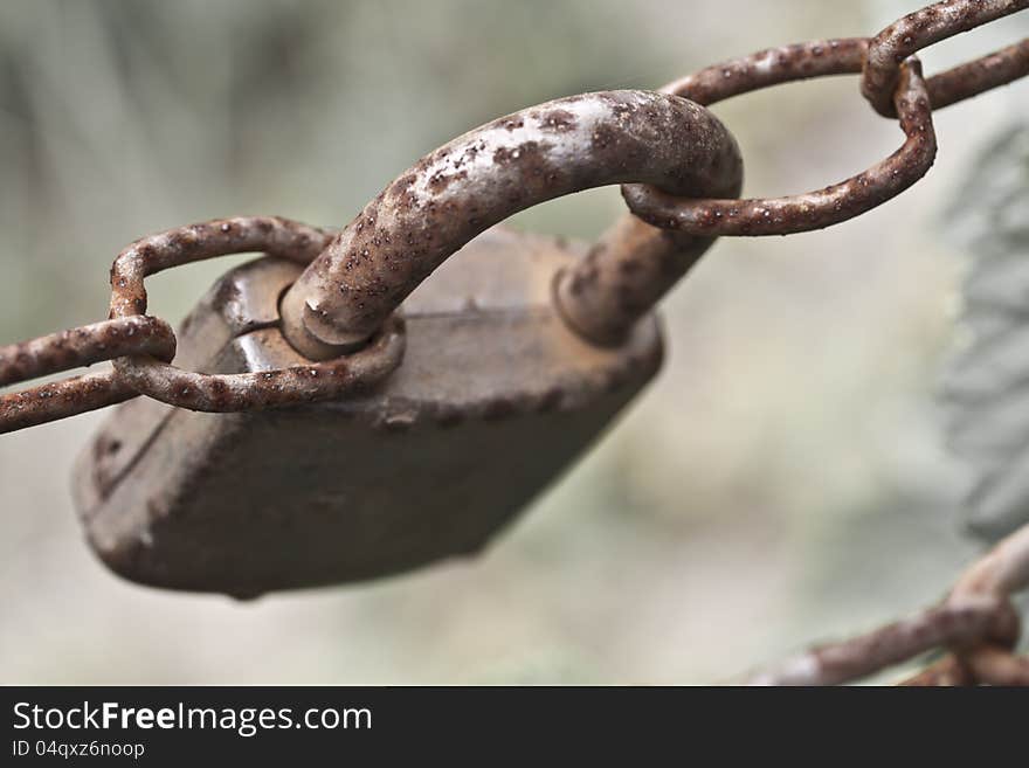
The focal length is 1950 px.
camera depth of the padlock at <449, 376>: 15.4 centimetres
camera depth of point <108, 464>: 16.3 centimetres
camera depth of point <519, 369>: 16.0 centimetres
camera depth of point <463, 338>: 15.7 centimetres
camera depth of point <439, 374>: 15.4 centimetres
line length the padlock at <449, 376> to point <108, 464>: 3.1 centimetres
